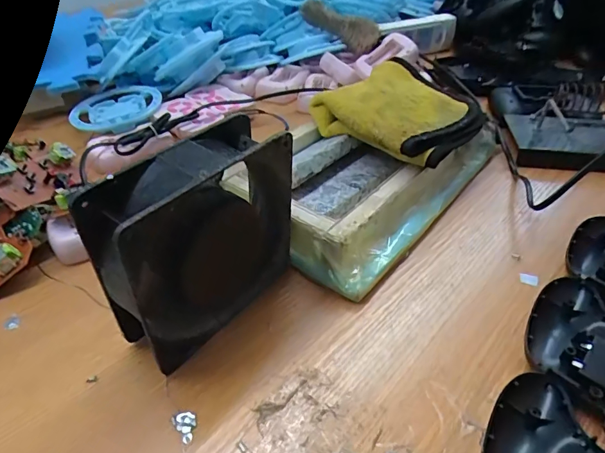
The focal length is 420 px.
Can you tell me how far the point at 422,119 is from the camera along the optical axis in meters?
0.393

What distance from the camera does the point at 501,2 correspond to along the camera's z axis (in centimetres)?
72.3

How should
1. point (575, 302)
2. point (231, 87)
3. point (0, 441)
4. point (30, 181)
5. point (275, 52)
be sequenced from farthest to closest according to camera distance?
point (275, 52) > point (231, 87) > point (30, 181) > point (575, 302) > point (0, 441)

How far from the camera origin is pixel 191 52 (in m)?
0.514

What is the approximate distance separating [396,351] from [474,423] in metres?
0.058

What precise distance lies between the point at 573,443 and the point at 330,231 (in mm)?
180

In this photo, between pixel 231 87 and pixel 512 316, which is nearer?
pixel 512 316

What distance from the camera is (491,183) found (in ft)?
1.378

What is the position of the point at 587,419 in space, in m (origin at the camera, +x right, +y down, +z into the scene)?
(0.158, 0.107, 0.232)

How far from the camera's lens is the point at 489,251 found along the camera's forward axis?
340 millimetres

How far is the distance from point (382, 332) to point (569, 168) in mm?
298

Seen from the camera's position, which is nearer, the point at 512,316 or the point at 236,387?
the point at 236,387

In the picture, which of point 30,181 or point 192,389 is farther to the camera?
point 30,181

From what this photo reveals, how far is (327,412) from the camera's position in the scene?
0.238 m

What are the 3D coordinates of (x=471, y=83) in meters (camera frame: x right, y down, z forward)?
(0.237, -0.200, 0.589)

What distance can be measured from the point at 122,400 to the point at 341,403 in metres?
0.127

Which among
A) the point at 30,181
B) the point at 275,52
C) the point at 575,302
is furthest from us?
the point at 275,52

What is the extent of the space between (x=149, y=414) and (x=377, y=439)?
127 millimetres

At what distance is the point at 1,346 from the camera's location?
0.275 m

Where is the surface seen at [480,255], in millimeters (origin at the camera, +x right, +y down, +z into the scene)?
(142, 23, 337)

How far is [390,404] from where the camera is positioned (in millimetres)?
243

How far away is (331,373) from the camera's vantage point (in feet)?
0.843

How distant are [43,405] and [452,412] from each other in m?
0.236
